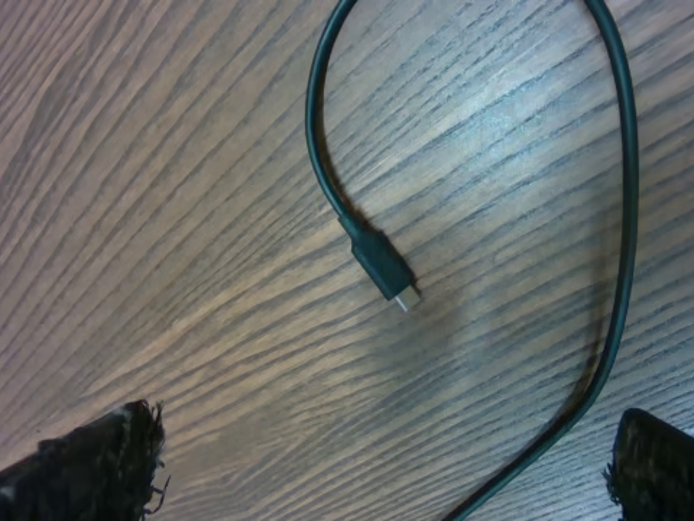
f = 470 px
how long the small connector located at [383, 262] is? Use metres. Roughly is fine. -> approximately 0.04 m
